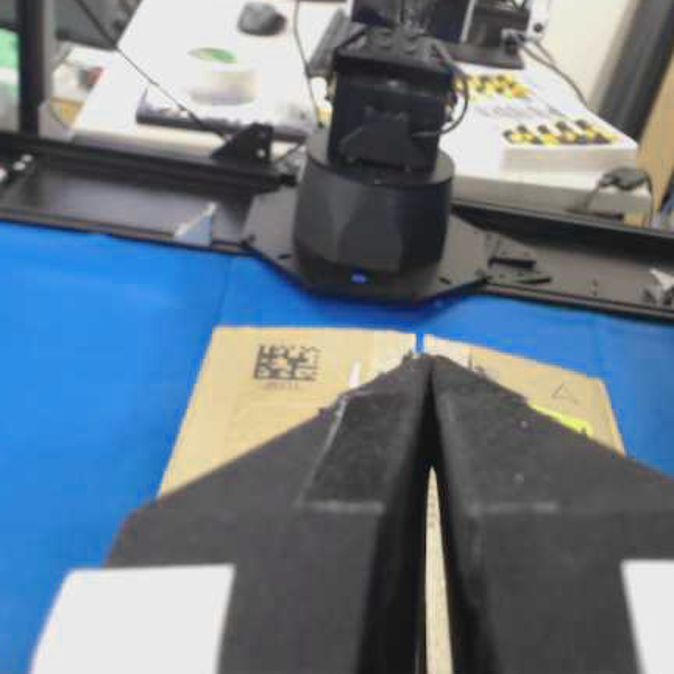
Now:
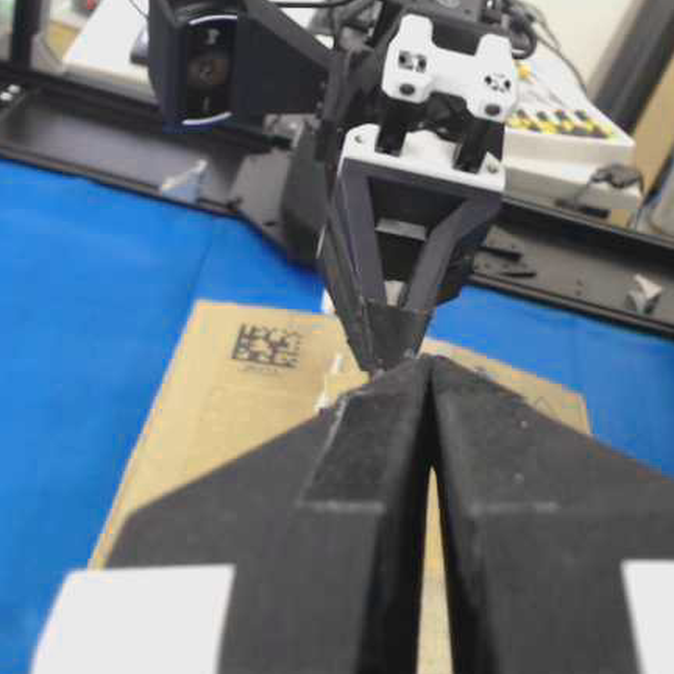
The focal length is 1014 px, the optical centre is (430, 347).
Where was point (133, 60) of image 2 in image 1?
[138, 120]
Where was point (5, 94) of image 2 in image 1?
[18, 164]
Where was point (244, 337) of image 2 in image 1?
[263, 357]
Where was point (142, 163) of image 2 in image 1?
[155, 213]
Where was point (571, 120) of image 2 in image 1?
[573, 130]
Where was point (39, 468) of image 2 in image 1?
[81, 508]
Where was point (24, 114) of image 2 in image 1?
[38, 182]
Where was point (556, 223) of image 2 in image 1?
[566, 229]
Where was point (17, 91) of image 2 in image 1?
[30, 160]
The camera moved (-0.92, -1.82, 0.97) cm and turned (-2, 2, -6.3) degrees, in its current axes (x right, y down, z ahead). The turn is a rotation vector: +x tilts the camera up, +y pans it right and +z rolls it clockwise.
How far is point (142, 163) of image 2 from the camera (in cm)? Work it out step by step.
Match in image 1: (155, 213)
Lens distortion: small
Corrected for the turn = (155, 213) rotated by (2, -2, 6.3) degrees = (134, 143)
Shift in y = 143 - 163 = -20 px
Pixels from centre = 143 - 347 = -204 px
Depth = (focal length · move down - pixels from centre · move ahead) / shift = (1014 · (-1.82) - (-204) · 0.97) / (-20) = (-1845.48 - (-197.88)) / (-20) = -1647.6 / (-20) = 82.4 cm
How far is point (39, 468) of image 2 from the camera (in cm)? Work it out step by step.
Match in image 1: (81, 508)
Lens distortion: small
Corrected for the turn = (81, 508) rotated by (2, -2, 6.3) degrees = (29, 432)
Shift in y = 432 - 468 = -36 px
Pixels from centre = 432 - 347 = 85 px
Depth = (focal length · move down - pixels from centre · move ahead) / shift = (1014 · (-1.82) - 85 · 0.97) / (-36) = (-1845.48 - 82.45) / (-36) = -1927.93 / (-36) = 53.6 cm
